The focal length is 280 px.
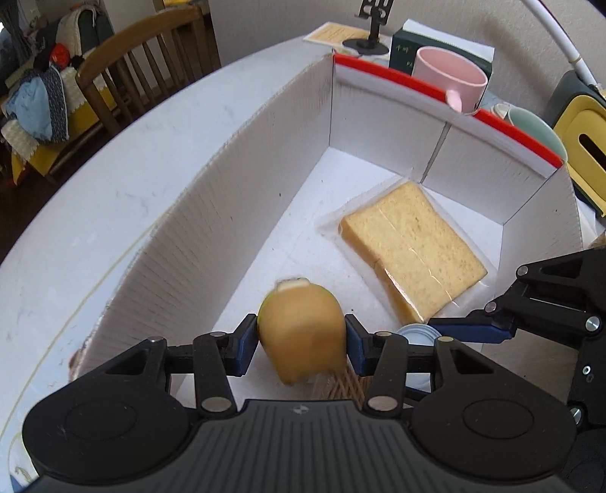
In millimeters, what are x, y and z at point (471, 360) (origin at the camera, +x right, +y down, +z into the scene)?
(55, 35, 75)

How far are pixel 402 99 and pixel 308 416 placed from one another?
8.47 inches

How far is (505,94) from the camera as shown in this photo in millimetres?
366

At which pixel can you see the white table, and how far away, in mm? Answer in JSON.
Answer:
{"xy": [94, 212], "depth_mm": 252}

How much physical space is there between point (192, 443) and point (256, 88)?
38.6 cm

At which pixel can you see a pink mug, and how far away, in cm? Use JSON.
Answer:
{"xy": [447, 76], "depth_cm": 20.0}

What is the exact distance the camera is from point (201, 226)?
14.1cm

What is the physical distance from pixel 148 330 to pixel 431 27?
2.001 ft

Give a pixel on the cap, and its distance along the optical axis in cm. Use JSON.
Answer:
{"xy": [418, 332], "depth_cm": 16.1}

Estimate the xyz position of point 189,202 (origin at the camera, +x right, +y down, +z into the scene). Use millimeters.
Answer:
(-52, -24, 126)

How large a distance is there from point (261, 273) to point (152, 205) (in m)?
0.136

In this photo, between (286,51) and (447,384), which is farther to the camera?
(286,51)

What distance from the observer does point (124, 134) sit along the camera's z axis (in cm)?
30.5

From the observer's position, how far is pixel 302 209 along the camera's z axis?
0.796 feet

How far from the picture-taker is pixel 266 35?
614mm

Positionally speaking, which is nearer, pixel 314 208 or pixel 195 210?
pixel 195 210

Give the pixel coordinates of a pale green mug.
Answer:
(530, 128)

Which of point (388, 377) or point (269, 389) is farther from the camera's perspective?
point (269, 389)

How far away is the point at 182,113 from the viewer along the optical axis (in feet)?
1.032

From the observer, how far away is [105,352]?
0.099 meters

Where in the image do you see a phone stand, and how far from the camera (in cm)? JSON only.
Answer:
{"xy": [373, 27], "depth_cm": 36.1}

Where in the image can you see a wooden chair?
[144, 64]

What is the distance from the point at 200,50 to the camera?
0.729 meters
